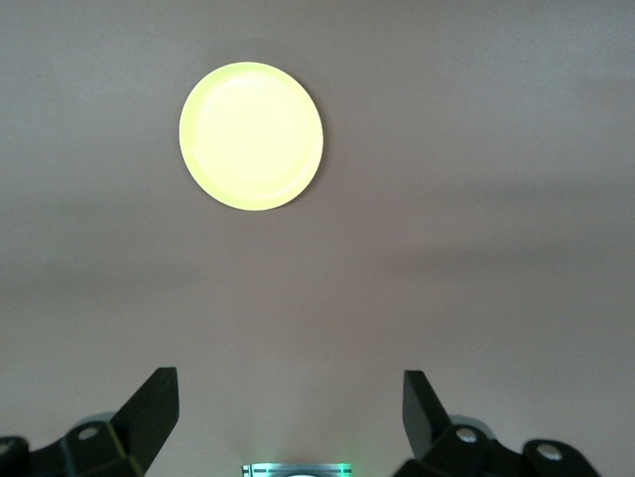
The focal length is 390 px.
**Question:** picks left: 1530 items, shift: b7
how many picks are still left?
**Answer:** there are 1530 items left to pick.

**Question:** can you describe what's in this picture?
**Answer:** a pale yellow-green round plate sits on a plain grey surface, with two black gripper fingers and part of a shiny, greenish-lit object at the bottom edge.

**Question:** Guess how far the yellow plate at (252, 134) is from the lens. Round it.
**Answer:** 50 cm

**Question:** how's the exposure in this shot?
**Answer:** bright plate, rather dim grey background

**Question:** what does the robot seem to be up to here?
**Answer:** it's not clear, but the open gripper may be about to reach for something.

